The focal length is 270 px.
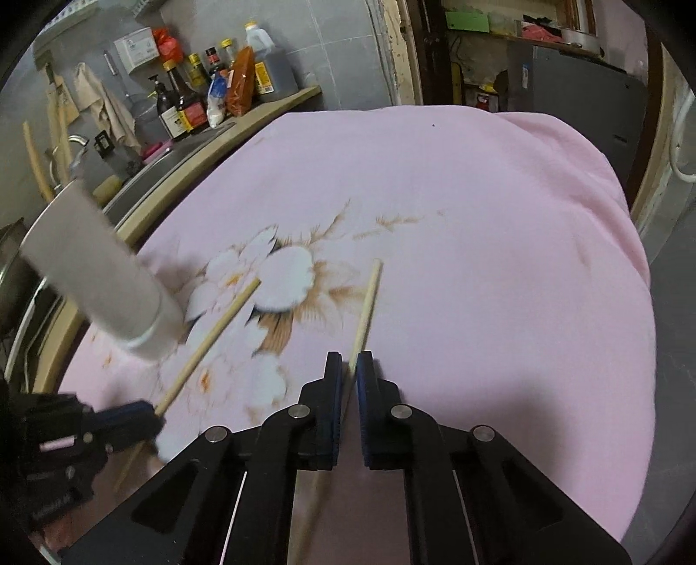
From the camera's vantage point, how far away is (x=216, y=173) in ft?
1.008

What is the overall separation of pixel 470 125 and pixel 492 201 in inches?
4.79

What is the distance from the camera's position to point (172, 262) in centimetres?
21.3

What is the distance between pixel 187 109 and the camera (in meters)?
0.519

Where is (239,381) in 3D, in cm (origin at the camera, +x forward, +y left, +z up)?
(13.1, 5.7, -4.9)

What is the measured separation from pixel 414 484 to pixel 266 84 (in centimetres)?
75.5

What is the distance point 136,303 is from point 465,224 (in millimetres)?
220

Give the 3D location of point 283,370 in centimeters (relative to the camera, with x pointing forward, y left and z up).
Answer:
(13.1, 3.2, -4.1)

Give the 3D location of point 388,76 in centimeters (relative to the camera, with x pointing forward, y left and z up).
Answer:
(47.8, -10.2, 50.5)

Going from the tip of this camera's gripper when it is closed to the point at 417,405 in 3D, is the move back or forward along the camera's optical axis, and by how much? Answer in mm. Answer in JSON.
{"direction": "back", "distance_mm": 24}

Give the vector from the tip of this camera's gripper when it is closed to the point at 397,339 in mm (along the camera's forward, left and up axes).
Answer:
(-2, -24, 13)

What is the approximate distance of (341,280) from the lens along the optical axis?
156 millimetres

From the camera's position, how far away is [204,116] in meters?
0.564

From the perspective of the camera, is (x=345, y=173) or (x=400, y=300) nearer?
(x=400, y=300)

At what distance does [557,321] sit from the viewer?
0.342 ft

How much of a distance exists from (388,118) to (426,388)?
0.294 metres

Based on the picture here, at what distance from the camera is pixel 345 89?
1.788 feet

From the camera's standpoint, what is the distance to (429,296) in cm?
13.6

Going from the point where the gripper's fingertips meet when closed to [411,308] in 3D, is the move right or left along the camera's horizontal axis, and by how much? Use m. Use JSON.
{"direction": "right", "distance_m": 0.033}

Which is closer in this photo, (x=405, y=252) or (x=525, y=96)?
(x=405, y=252)

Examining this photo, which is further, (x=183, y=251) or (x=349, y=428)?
(x=183, y=251)

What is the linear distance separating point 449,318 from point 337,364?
0.060m

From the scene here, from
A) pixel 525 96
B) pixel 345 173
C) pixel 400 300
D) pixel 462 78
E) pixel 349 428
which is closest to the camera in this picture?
pixel 349 428

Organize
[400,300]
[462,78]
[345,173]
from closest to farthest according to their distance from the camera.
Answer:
[400,300] → [345,173] → [462,78]

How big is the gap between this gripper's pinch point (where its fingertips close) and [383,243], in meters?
0.078

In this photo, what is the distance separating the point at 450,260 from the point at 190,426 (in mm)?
177

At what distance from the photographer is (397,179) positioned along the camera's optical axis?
0.197 m
